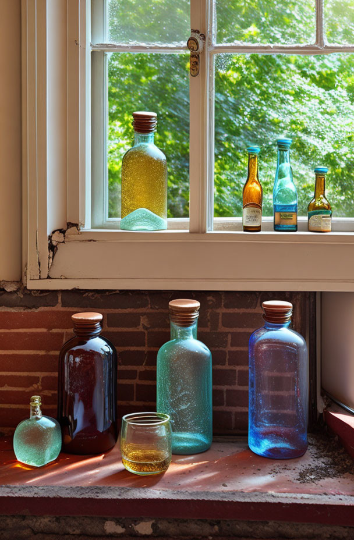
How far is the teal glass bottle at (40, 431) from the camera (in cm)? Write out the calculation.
Edges: (36, 395), (36, 467)
Physical size ≈ 11.8 cm
Size in pixels = 467 − 395 = 72 px
Focal length ≈ 1220 px
Distance from the camera = focal length × physical size / size in pixels = 1220 × 11.8 / 72 = 199.9 cm
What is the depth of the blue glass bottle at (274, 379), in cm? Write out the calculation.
Edges: (278, 301), (278, 458)
Physical size ≈ 26.6 cm
Size in pixels = 458 − 301 = 157 px
Distance from the camera = focal length × physical size / size in pixels = 1220 × 26.6 / 157 = 206.7 cm
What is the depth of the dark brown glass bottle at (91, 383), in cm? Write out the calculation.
Edges: (87, 312), (87, 454)
Physical size ≈ 23.7 cm
Size in pixels = 454 − 312 = 142 px
Distance from the camera = focal length × physical size / size in pixels = 1220 × 23.7 / 142 = 203.6 cm
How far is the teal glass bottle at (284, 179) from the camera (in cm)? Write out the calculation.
Edges: (285, 138), (284, 231)
Physical size ≈ 16.5 cm
Size in pixels = √((285 − 284)² + (231 − 138)²) = 93 px
Distance from the camera = focal length × physical size / size in pixels = 1220 × 16.5 / 93 = 216.5 cm
